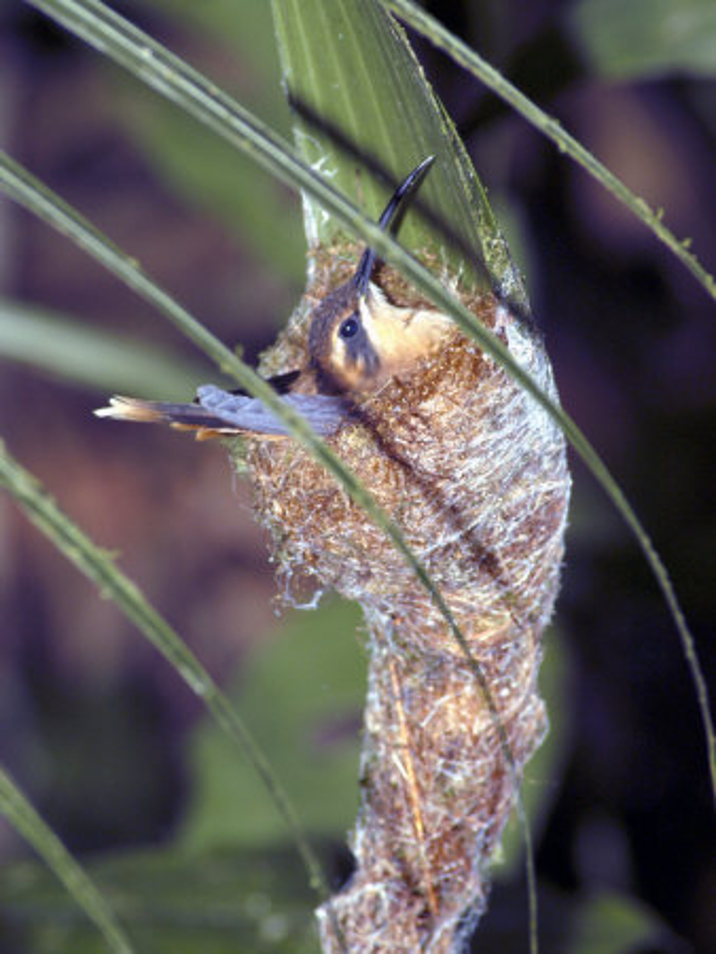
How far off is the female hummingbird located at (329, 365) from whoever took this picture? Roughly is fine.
9 inches
